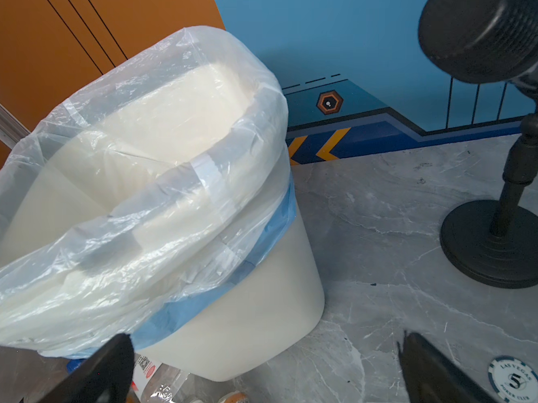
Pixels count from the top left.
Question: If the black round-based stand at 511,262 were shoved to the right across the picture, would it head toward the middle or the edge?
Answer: the edge

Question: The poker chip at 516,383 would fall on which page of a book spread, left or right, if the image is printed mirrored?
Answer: left

